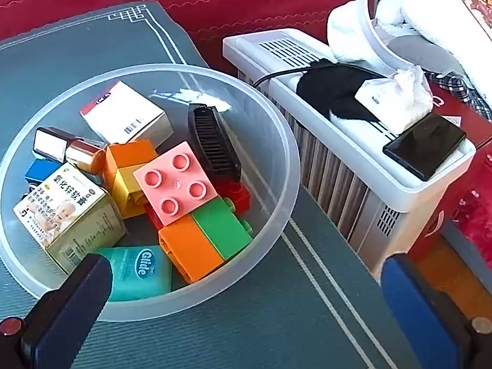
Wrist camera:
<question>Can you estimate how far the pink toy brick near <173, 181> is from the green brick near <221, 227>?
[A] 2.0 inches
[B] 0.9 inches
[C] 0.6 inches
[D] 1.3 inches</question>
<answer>D</answer>
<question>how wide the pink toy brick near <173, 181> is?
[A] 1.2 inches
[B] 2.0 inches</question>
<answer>A</answer>
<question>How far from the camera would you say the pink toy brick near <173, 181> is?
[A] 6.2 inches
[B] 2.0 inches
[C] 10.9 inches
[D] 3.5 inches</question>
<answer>A</answer>
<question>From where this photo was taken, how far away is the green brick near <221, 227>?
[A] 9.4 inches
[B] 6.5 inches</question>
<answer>B</answer>
